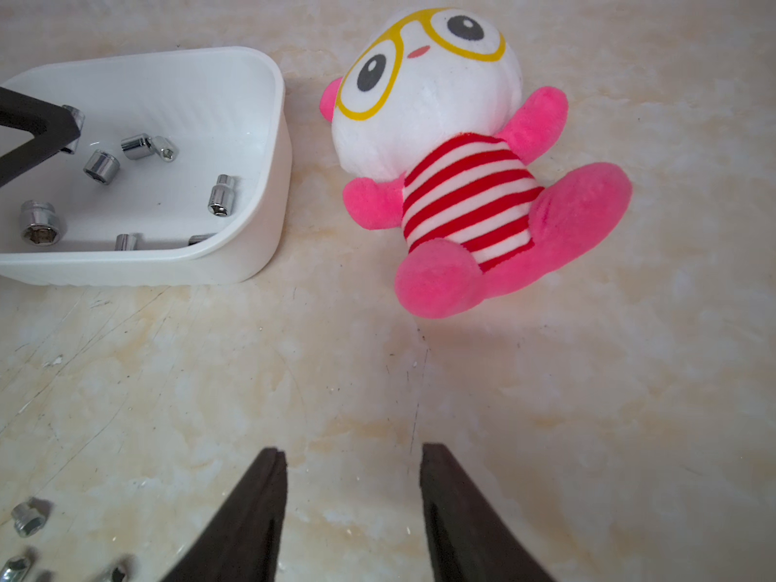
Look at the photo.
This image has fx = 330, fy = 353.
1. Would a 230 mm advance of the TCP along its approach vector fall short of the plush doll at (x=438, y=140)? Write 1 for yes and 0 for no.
0
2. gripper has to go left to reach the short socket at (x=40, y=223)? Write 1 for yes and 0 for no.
1
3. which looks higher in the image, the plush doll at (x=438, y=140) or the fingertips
The plush doll at (x=438, y=140)
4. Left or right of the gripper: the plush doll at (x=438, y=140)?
Right
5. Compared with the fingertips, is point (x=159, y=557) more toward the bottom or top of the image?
Bottom
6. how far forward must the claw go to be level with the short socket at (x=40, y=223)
About 7.4 in
